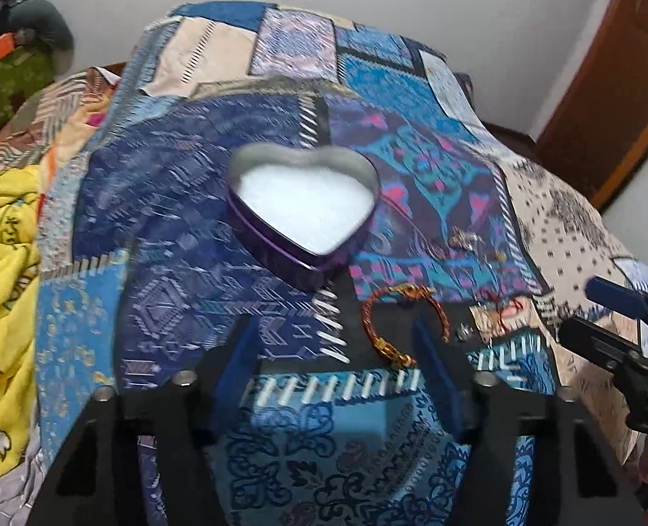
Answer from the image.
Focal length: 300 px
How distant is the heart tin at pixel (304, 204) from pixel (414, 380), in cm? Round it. It comes to 12 centimetres.
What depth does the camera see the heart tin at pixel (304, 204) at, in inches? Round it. The camera is 7 inches from the heart tin at pixel (304, 204).
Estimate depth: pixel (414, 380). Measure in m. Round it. 0.15 metres, roughly.
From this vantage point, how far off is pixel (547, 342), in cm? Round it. Its depth is about 18 centimetres.
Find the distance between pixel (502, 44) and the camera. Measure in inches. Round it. It's about 44 inches away.
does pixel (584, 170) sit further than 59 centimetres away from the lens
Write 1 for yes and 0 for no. 1
